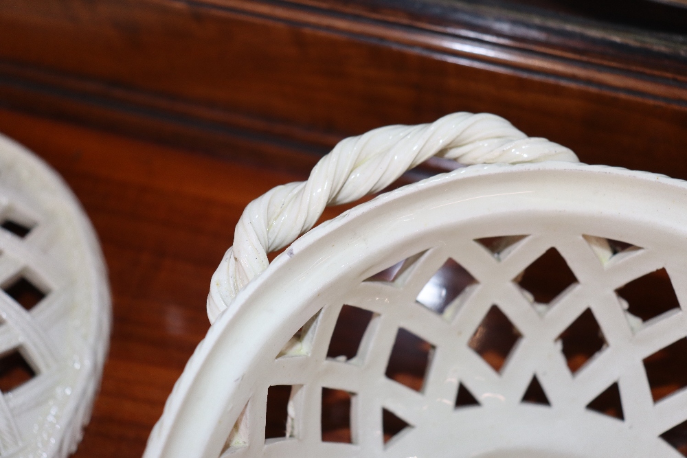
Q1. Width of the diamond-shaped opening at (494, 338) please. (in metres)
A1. 0.012 meters.

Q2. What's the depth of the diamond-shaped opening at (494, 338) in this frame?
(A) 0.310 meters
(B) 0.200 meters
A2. B

